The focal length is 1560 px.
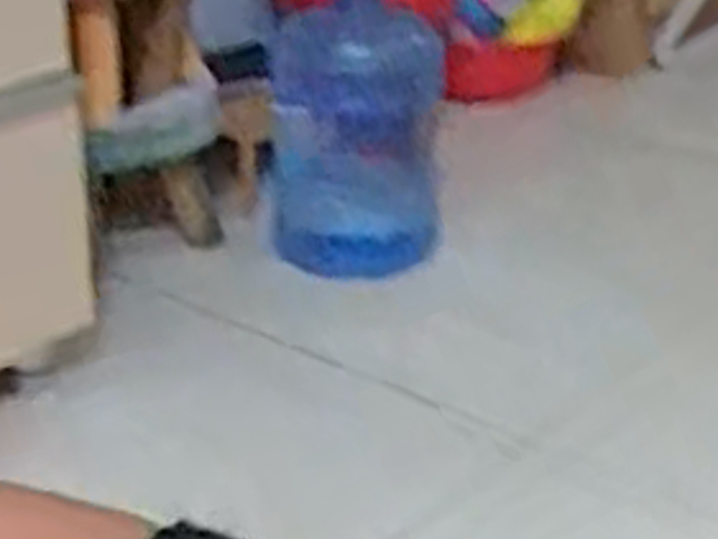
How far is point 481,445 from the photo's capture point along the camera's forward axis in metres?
1.612

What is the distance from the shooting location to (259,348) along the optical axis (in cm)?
159.9

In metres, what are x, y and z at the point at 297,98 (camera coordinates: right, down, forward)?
(-0.070, -0.196, 1.781)

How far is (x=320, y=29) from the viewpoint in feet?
5.933

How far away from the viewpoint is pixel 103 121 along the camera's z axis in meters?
1.691

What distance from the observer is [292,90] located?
5.874 ft

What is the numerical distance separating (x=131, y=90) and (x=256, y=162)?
277 mm

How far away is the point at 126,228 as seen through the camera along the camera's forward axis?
5.953 ft

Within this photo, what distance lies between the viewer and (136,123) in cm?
173.1

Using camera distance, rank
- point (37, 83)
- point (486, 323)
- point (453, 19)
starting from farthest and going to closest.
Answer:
point (453, 19)
point (486, 323)
point (37, 83)

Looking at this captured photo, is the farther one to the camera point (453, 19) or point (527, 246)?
point (453, 19)

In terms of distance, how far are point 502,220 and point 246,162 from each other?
0.323 meters

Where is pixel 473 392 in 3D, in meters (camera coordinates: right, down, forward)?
(0.123, 0.132, 1.667)

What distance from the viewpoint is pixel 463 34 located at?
2.119 meters

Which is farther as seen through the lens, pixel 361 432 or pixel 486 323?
pixel 486 323

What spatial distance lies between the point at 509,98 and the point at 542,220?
0.455m

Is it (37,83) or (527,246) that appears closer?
(37,83)

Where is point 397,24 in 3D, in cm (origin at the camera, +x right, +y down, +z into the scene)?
(4.3, -27.7, 175.7)

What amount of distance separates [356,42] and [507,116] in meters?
0.493

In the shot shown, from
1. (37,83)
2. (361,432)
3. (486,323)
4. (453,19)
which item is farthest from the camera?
(453,19)

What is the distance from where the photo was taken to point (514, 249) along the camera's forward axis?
1.844 m

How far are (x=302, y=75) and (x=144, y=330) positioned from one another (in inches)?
14.79

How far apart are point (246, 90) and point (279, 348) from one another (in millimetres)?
408
